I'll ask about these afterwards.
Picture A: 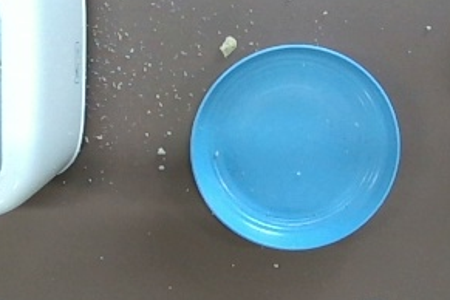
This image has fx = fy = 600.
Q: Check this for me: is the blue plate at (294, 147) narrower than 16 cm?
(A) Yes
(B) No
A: B
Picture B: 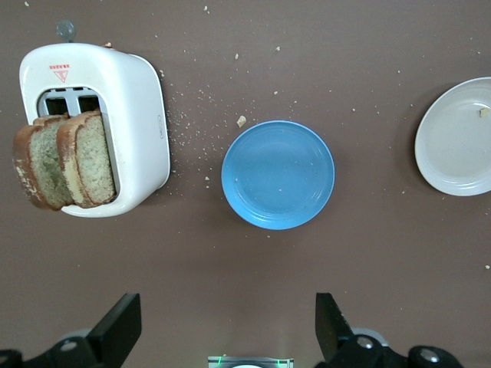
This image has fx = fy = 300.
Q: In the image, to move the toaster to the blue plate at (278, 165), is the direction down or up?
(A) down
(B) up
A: A
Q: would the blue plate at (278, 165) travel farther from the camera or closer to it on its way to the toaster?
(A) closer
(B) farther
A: A
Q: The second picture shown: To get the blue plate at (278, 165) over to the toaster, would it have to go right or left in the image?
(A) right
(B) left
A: B
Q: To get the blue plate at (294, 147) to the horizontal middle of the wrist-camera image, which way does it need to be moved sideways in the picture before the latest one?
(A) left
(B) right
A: A
